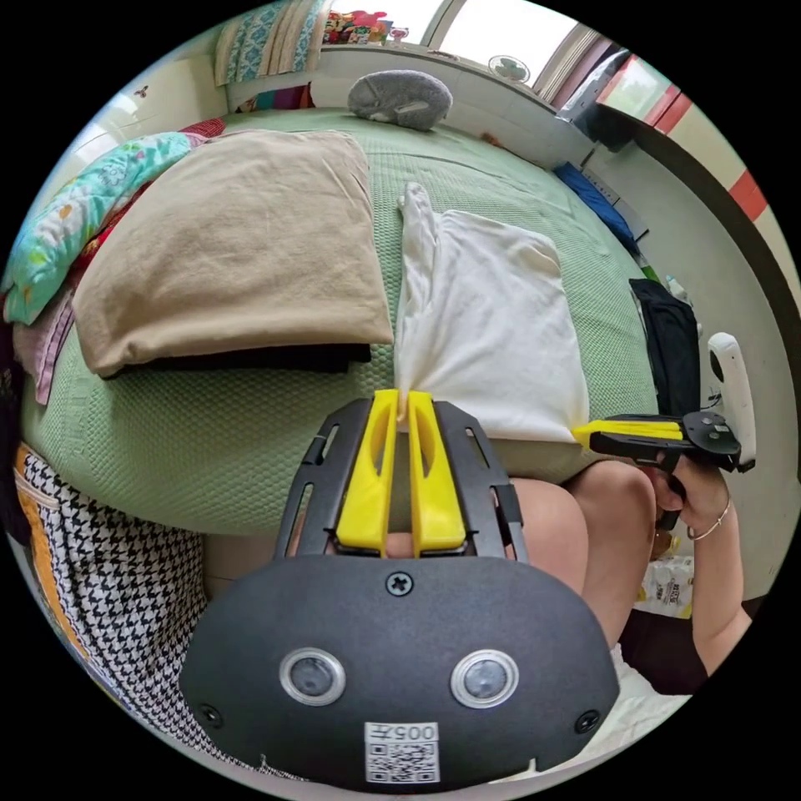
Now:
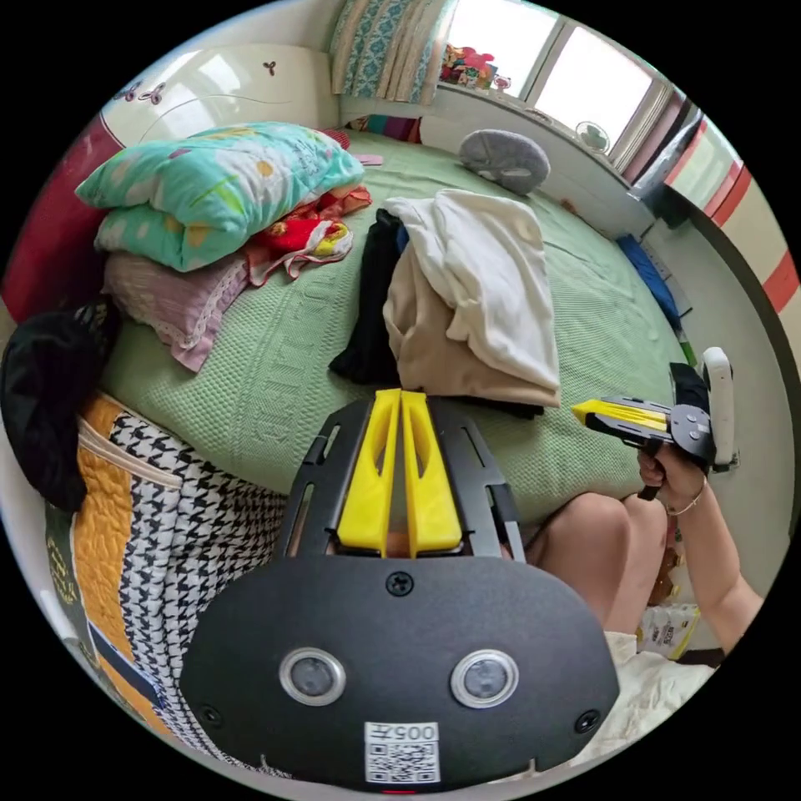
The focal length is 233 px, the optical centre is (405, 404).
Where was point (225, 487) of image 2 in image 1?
[93, 506]
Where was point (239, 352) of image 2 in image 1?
[64, 377]
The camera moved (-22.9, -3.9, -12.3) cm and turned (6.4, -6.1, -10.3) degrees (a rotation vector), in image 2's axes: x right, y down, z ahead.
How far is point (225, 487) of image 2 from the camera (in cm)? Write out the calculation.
Match in image 1: (93, 506)
Lens distortion: too large to triangulate
Estimated depth ≈ 28.8 cm
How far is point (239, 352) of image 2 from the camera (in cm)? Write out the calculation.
Match in image 1: (64, 377)
Lens distortion: too large to triangulate
Estimated depth ≈ 26.5 cm
